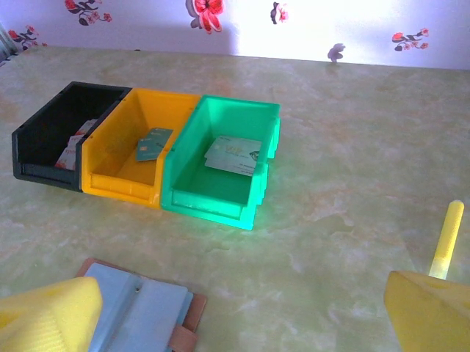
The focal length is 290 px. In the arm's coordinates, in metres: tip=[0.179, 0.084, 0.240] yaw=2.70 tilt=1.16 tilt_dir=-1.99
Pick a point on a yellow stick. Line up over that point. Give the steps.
Yellow stick: pixel (446, 243)
Going straight down, the gripper lands: below the picture
Gap right in the picture ≈ 0.225 m
Gap up in the picture ≈ 0.123 m
Picture right, in the arm's axes = (cos(yaw), sin(yaw)) = (cos(2.70), sin(2.70)) = (-0.904, 0.427)
Picture up, in the arm's axes = (-sin(yaw), cos(yaw)) = (-0.427, -0.904)
Move = gap right × picture right + gap up × picture up = 0.225 × (-0.904, 0.427) + 0.123 × (-0.427, -0.904) = (-0.256, -0.015) m
Target = tip + move = (0.179, 0.084) + (-0.256, -0.015) = (-0.077, 0.069) m
Distance to move = √((-0.256)² + (-0.015)²) = 0.256 m
Lined up before moving (within 0.02 m)? 0.256 ≥ 0.02, so no
